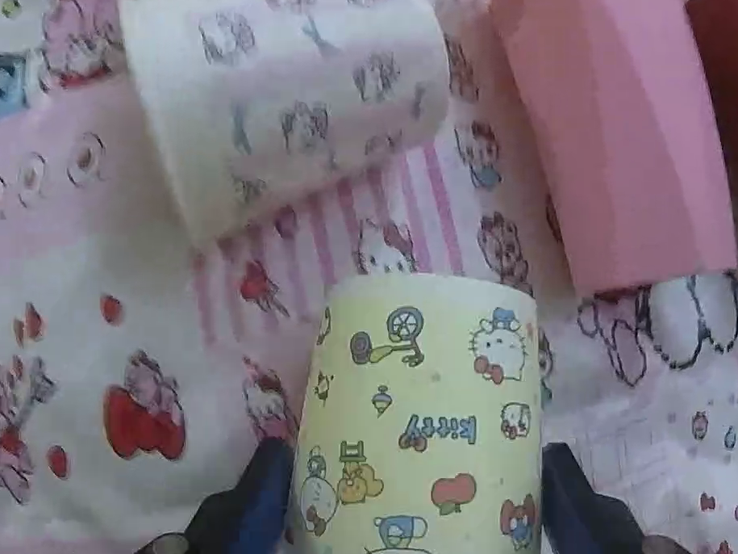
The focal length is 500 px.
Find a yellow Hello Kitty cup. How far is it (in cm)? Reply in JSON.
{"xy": [411, 533], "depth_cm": 8.8}
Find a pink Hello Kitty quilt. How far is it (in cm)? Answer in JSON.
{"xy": [13, 369], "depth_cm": 12.4}
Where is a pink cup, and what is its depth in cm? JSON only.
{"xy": [586, 8], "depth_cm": 10.9}
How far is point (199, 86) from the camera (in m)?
0.08
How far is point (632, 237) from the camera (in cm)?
11.8
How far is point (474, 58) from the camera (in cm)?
15.7
